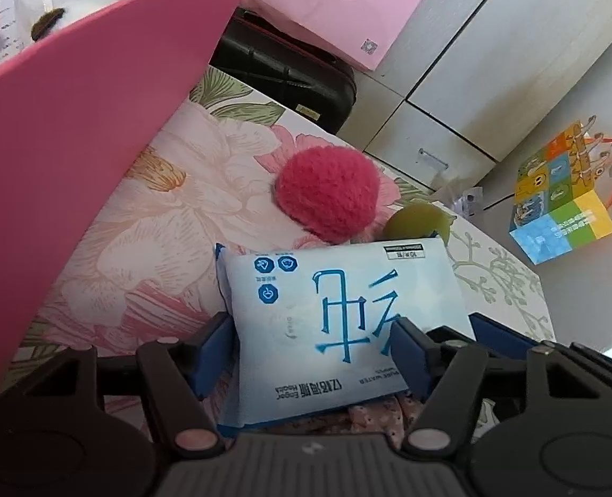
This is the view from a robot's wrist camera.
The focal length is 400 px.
The surface at (121, 200) appears at a camera distance of one hundred seventy-two millimetres.
The surface at (179, 297) appears at a camera distance of one hundred sixty-two millimetres.
The surface at (35, 361) appears at a camera distance of one hundred thirteen millimetres.
The surface at (337, 189) appears at a camera distance of two hundred fourteen millimetres.
The surface at (133, 328) appears at a camera distance of one hundred forty-two millimetres.
The surface at (162, 161) appears at a camera distance of one hundred ninety-nine millimetres.
Seen from the camera, the surface at (244, 87) lies at a depth of two hundred eighty-two millimetres.
The vector from the surface at (162, 161) to the surface at (133, 328) has a length of ninety-seven millimetres.
